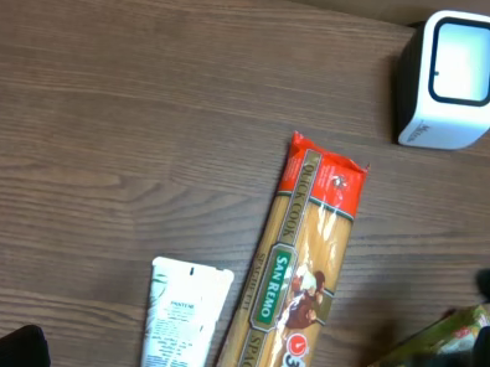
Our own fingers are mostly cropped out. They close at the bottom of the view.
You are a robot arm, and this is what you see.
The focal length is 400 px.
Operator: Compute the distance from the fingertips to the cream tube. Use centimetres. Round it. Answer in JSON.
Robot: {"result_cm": 28}
